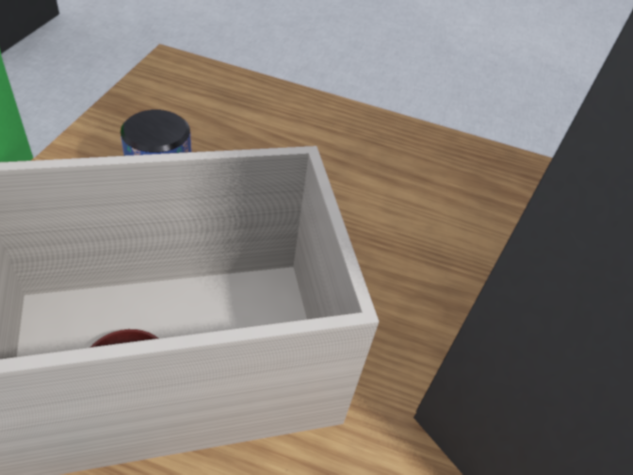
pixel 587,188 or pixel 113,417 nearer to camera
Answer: The closer one is pixel 587,188.
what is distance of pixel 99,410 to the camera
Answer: Estimated at 41.7 centimetres.
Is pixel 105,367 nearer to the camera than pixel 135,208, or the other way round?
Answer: Pixel 105,367 is closer.
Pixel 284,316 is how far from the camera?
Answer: Close to 60.9 centimetres.
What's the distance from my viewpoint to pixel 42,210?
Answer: Maybe 51.3 centimetres.
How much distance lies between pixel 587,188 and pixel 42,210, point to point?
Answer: It's about 44.0 centimetres.
